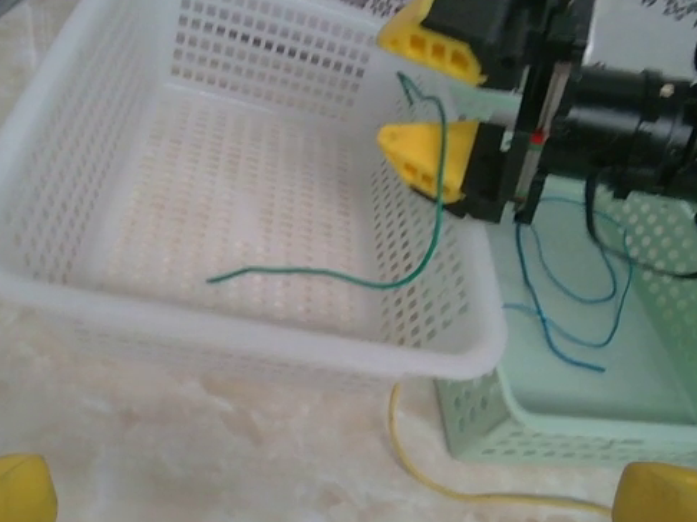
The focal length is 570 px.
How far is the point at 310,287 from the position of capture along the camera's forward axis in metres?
0.40

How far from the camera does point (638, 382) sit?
0.46m

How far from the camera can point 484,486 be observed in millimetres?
353

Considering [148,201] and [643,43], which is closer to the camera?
[148,201]

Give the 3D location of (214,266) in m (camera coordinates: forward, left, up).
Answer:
(0.387, 0.092, -0.004)

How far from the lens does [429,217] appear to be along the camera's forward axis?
384mm

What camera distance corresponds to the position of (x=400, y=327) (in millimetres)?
360

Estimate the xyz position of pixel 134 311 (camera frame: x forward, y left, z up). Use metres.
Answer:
(0.235, 0.091, -0.022)

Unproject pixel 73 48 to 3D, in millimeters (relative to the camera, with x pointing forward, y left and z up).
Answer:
(334, 164, 127)

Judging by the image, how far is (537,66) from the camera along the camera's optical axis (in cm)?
26.5

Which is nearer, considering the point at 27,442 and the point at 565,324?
the point at 27,442

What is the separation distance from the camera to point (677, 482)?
0.08m

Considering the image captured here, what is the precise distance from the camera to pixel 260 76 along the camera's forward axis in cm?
50.7

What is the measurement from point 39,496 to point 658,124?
0.28m

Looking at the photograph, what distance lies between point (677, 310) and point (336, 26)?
1.250 ft

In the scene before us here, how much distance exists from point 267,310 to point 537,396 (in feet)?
0.68

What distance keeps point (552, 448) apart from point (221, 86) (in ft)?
1.30

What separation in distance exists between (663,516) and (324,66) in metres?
0.48

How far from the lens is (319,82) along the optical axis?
0.51 metres

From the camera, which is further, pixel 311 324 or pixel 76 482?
pixel 311 324

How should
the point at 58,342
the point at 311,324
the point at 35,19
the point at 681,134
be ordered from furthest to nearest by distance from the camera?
the point at 35,19
the point at 311,324
the point at 58,342
the point at 681,134

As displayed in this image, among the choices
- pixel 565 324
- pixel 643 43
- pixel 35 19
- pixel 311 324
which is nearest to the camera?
pixel 311 324

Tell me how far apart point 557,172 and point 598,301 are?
10.35 inches
